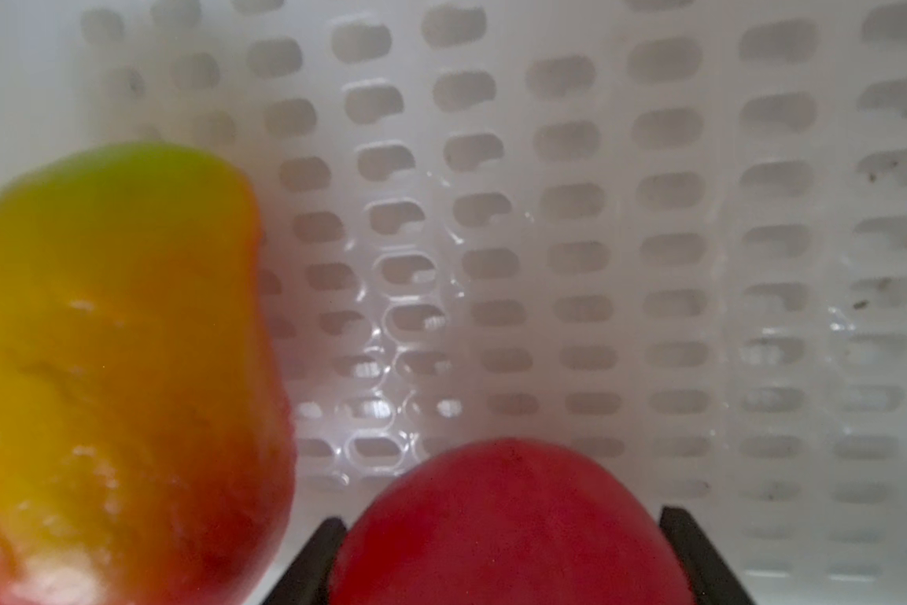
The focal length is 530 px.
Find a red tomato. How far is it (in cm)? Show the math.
Pixel: (513, 586)
Opposite edges: (330, 584), (689, 584)
Apparent span = 689 - 330 = 359 px
Real span ~ 4.7 cm
Distance = focal length * real span / apparent span = 530 * 4.7 / 359 = 6.9 cm
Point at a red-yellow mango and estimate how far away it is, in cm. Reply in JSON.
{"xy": [88, 407], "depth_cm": 6.9}
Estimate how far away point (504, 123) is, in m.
0.089
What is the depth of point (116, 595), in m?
0.074
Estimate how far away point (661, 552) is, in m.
0.071
